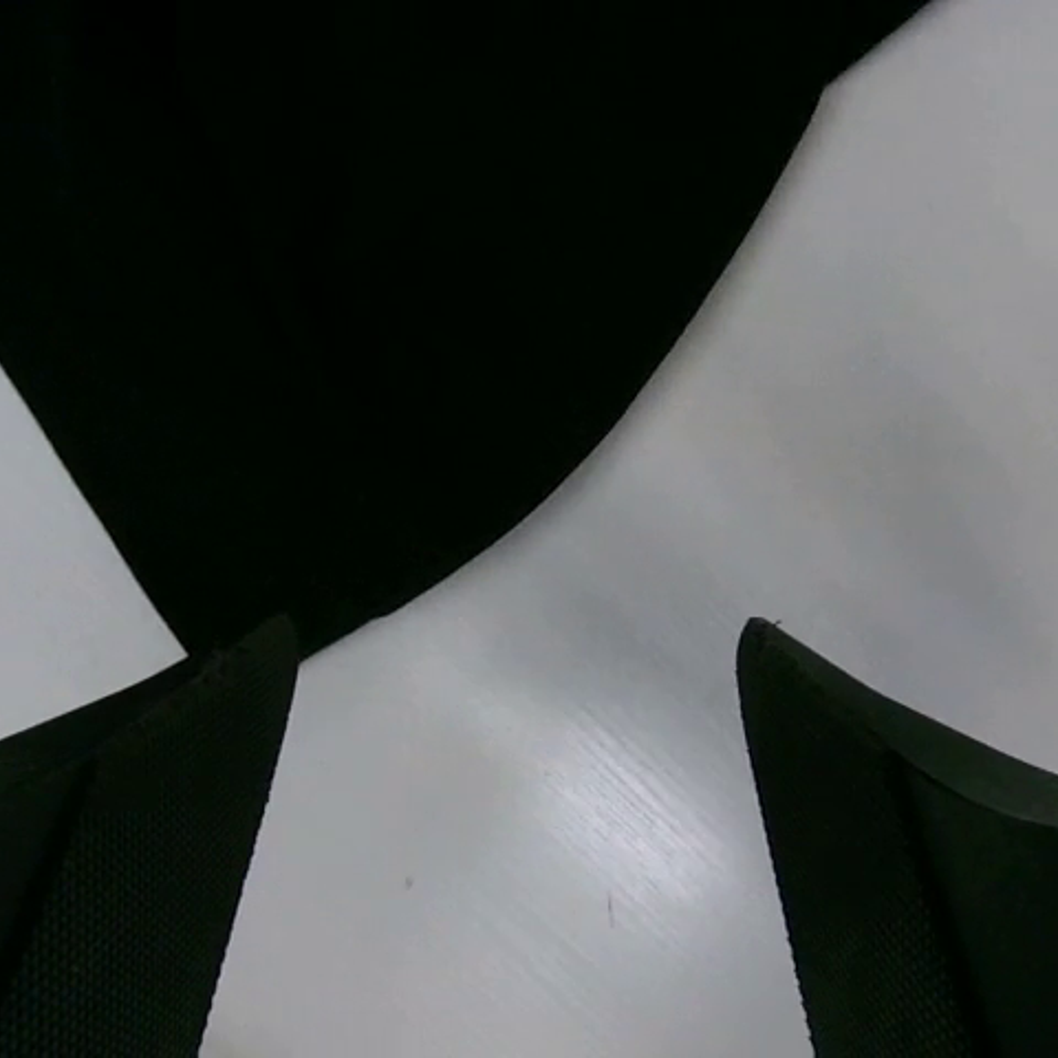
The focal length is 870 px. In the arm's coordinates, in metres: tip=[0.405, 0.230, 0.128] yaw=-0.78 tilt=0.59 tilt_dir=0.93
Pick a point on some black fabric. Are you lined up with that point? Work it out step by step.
Black fabric: pixel (364, 254)
Where the gripper would land: (567, 482)
Gap right in the picture ≈ -0.056 m
Gap up in the picture ≈ 0.065 m
Picture right, in the arm's axes = (cos(yaw), sin(yaw)) = (cos(-0.78), sin(-0.78)) = (0.711, -0.703)
Picture up, in the arm's axes = (-sin(yaw), cos(yaw)) = (0.703, 0.711)
Move = gap right × picture right + gap up × picture up = -0.056 × (0.711, -0.703) + 0.065 × (0.703, 0.711) = (0.006, 0.086) m
Target = tip + move = (0.405, 0.230) + (0.006, 0.086) = (0.411, 0.316) m
Length of the move = √(0.006² + 0.086²) = 0.086 m
Lined up (within 0.02 m)? 0.086 ≥ 0.02, so no
